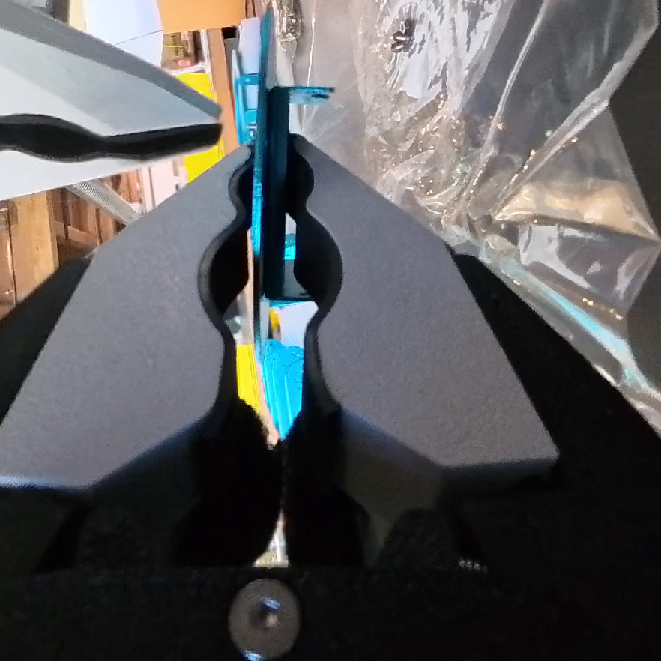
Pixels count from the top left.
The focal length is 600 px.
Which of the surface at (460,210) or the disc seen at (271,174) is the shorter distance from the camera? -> disc seen at (271,174)
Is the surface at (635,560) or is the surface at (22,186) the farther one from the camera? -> surface at (22,186)
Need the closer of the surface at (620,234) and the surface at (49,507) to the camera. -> surface at (49,507)
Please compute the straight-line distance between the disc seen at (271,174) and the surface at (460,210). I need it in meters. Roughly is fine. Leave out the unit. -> 0.06
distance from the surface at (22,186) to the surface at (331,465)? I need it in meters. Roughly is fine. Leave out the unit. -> 0.12
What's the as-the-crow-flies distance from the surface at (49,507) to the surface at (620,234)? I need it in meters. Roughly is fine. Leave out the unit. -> 0.09
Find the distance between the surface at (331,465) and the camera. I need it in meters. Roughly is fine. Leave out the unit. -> 0.08
